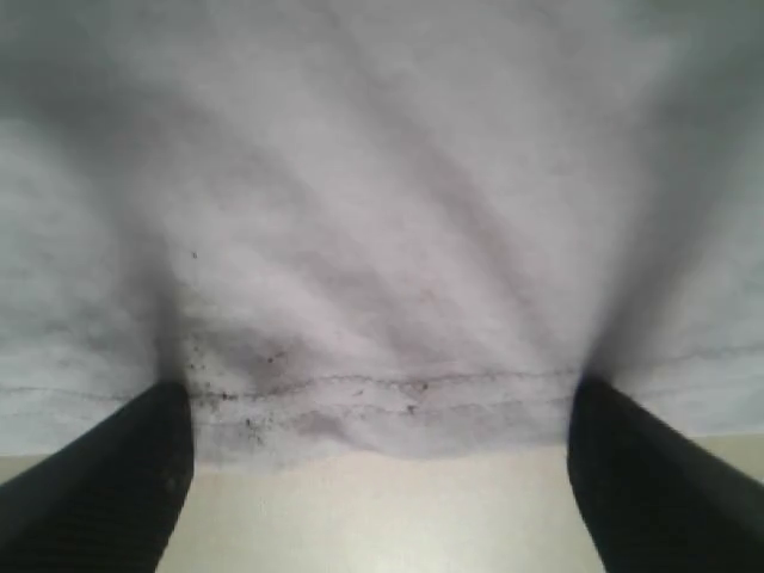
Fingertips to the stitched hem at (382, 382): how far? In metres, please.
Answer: 0.007
